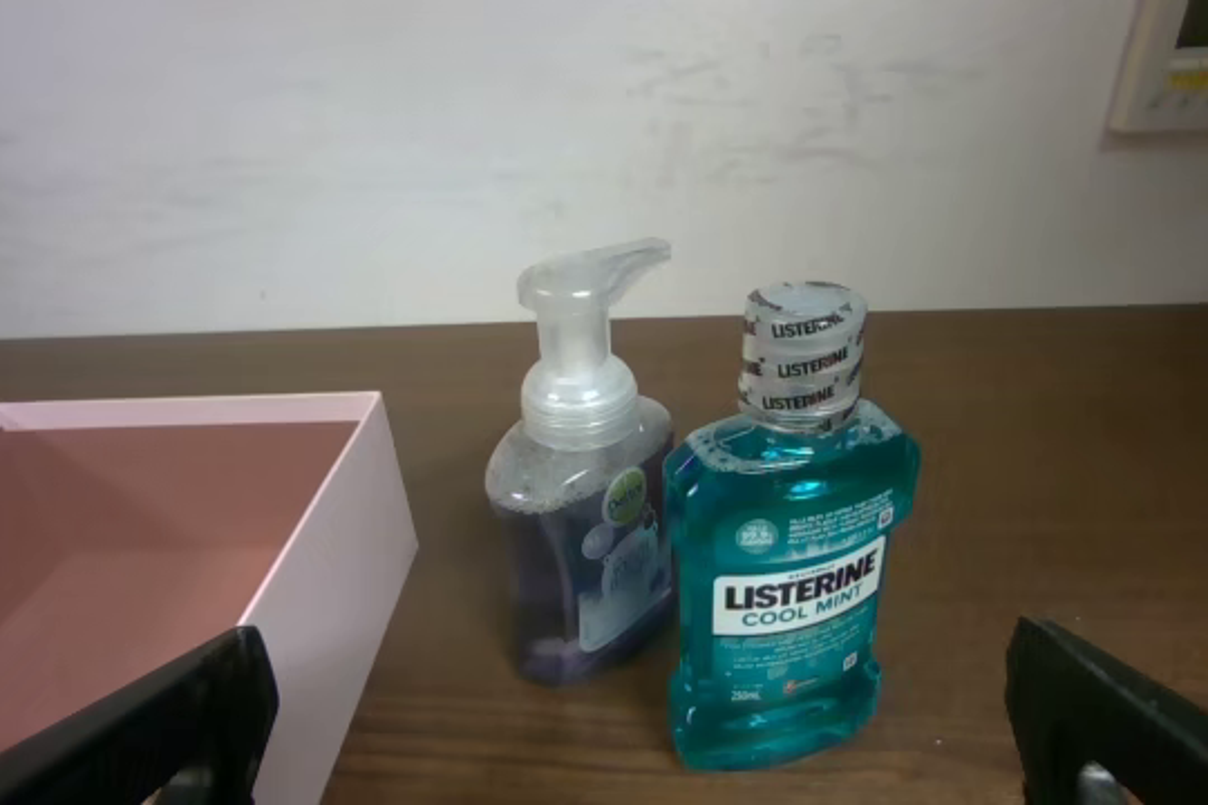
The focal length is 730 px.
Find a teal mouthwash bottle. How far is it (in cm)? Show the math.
Location: (788, 571)
Edges: (665, 525), (900, 525)
Apparent span = 900 - 665 = 235 px
True span ≈ 7.2 cm
Depth = focal length · true span / apparent span = 730 · 7.2 / 235 = 22.4 cm
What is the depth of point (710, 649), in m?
0.232
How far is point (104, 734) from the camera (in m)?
0.066
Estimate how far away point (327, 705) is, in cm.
26.3
